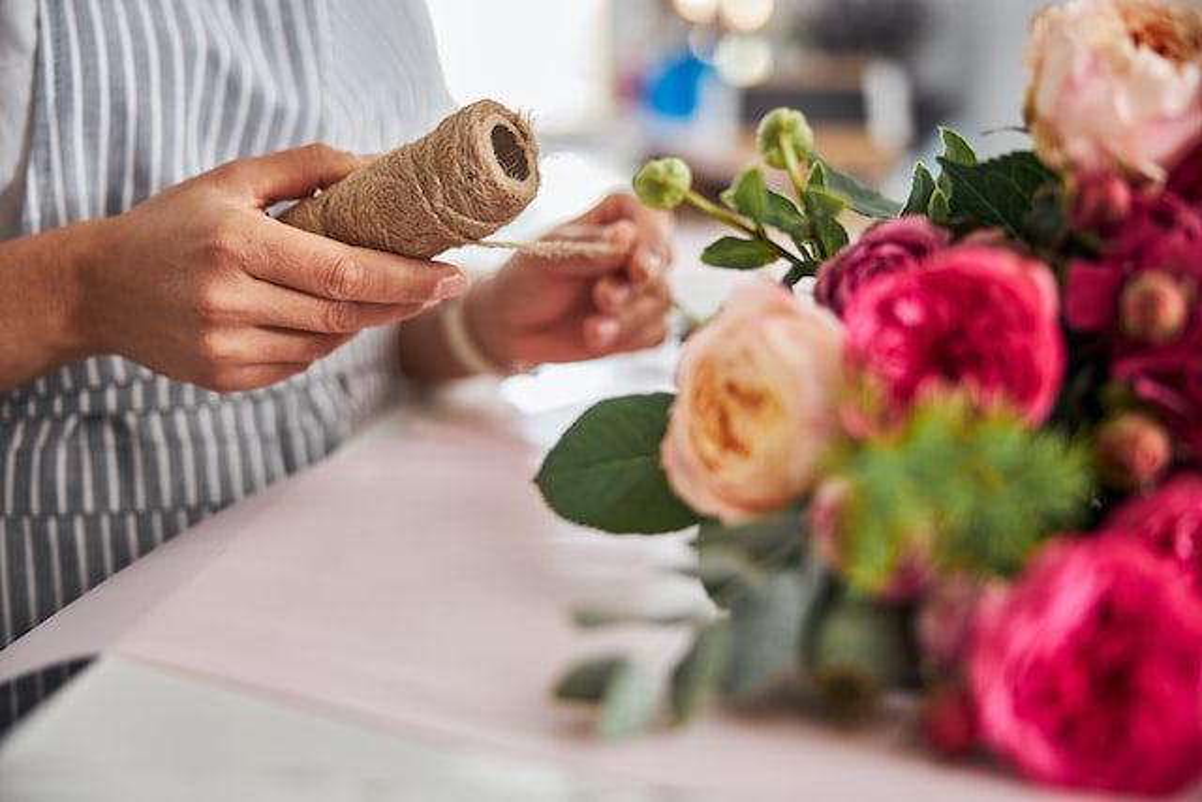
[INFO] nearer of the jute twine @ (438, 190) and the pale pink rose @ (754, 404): the pale pink rose
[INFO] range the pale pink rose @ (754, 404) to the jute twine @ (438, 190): 22.5cm
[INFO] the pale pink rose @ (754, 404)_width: 7.8cm
